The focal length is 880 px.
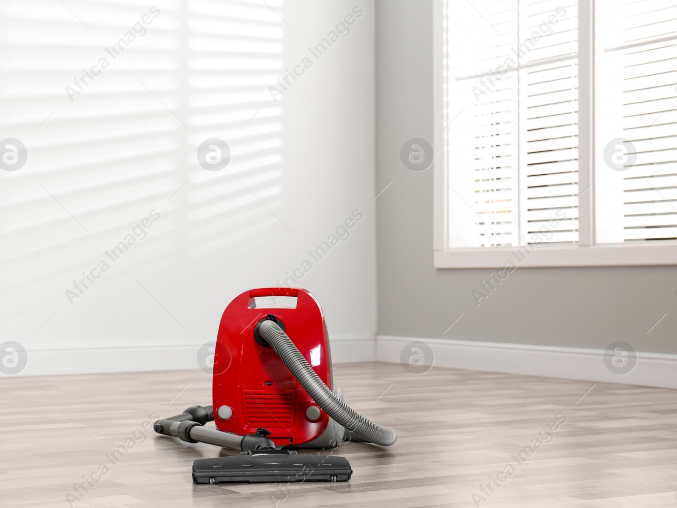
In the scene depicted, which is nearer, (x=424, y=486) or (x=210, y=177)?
(x=424, y=486)

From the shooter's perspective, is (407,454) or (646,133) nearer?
(407,454)

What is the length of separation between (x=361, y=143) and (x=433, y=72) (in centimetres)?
62

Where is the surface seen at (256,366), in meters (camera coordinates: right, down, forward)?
(-0.19, 0.27, 2.08)

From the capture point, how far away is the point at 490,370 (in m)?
4.41

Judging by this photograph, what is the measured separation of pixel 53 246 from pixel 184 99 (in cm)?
102

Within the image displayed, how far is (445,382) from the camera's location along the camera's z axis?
3.86 m

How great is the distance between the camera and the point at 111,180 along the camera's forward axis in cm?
434

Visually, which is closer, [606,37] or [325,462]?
[325,462]

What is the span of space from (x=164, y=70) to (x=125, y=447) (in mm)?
2694

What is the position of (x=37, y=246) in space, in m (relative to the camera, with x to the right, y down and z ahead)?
(-1.42, -0.04, 4.13)

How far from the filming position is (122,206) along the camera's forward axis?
435cm

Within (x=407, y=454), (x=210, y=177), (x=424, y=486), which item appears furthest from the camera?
(x=210, y=177)

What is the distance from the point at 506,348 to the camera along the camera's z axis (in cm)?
433

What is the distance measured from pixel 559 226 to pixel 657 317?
69 centimetres

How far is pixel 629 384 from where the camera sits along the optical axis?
3748mm

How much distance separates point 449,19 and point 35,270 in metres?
2.50

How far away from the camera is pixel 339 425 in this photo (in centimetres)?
222

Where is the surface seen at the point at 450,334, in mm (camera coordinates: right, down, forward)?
(590, 423, 4672)

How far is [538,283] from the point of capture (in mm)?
4213

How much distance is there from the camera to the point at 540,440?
2365 millimetres

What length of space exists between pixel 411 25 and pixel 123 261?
2.06 m

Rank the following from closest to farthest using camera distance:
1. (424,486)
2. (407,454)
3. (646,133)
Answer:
(424,486) → (407,454) → (646,133)
